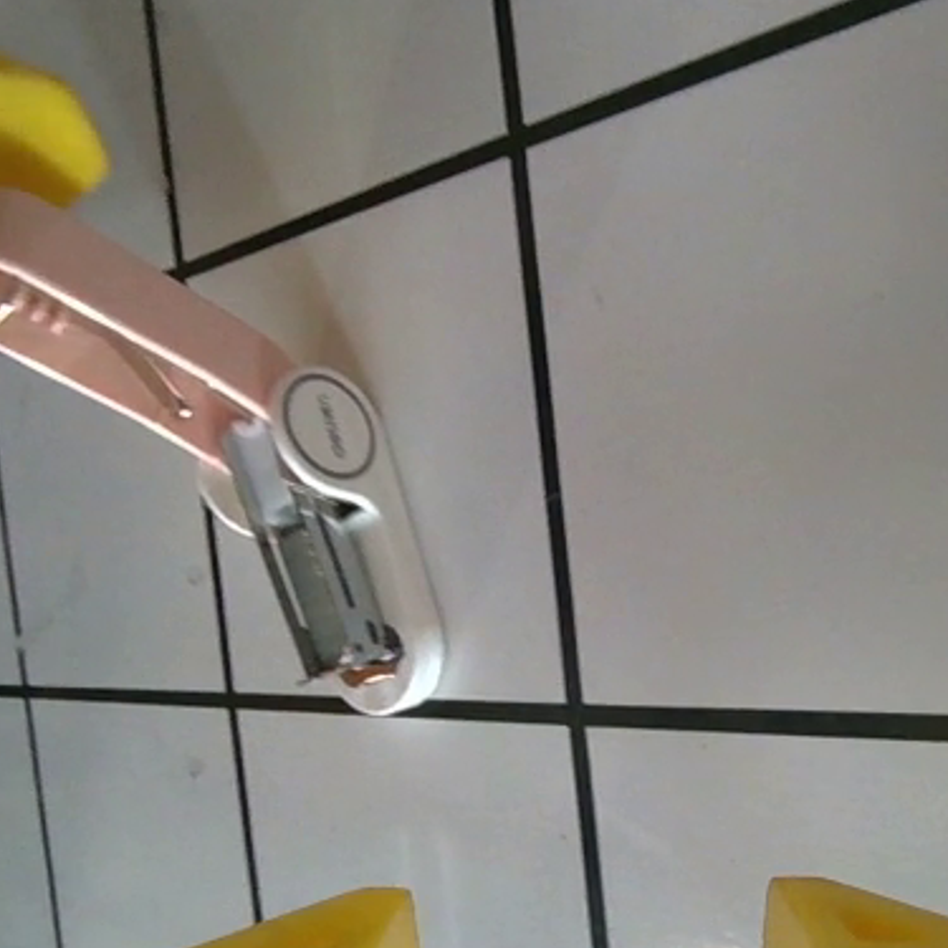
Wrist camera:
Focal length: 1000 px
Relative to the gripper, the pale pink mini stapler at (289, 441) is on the left.
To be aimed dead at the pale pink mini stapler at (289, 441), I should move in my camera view up.
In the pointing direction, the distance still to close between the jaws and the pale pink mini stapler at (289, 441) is 97 mm.
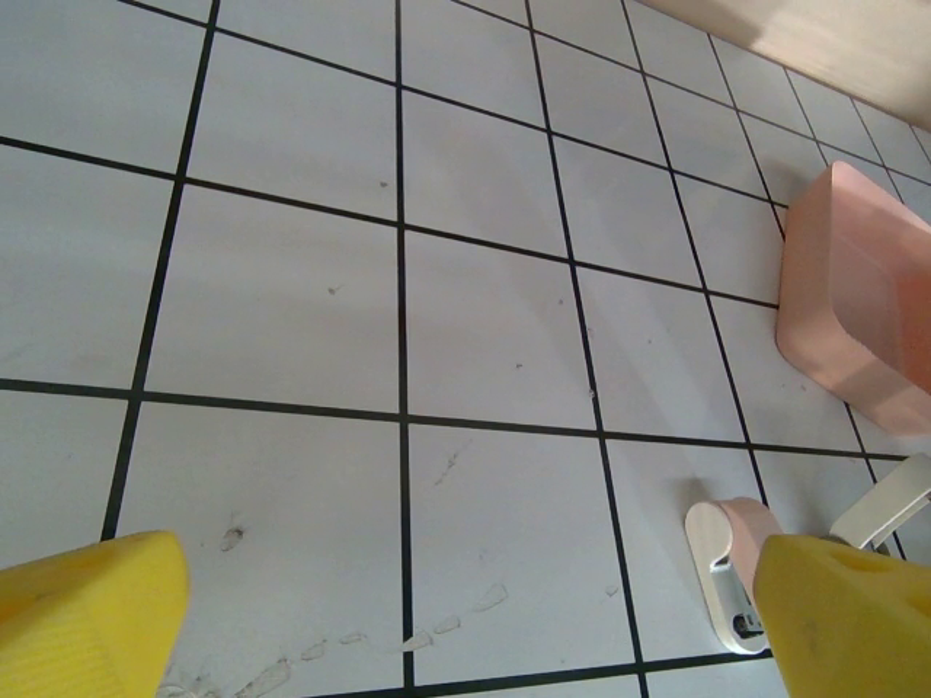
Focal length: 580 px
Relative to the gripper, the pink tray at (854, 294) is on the right.
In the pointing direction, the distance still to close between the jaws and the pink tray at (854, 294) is 334 mm.
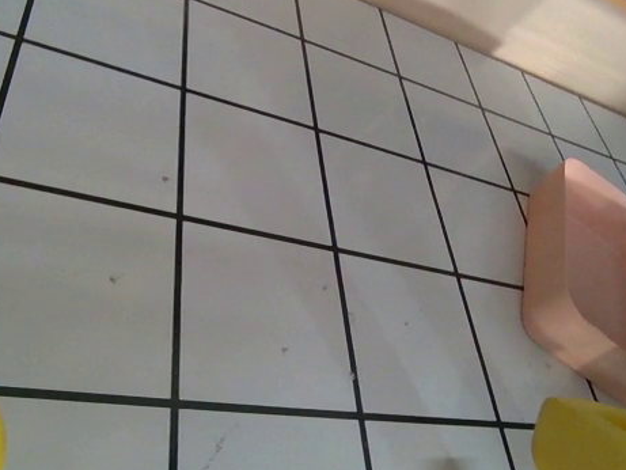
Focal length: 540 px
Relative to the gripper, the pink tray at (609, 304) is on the right.
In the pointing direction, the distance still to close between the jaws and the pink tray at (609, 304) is 291 mm.
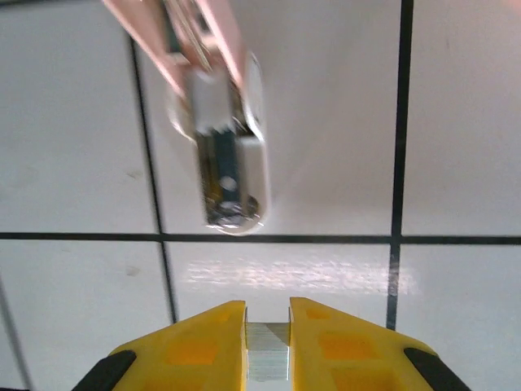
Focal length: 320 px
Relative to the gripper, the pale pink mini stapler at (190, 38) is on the left.
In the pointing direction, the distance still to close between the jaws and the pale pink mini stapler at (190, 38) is 26 mm.
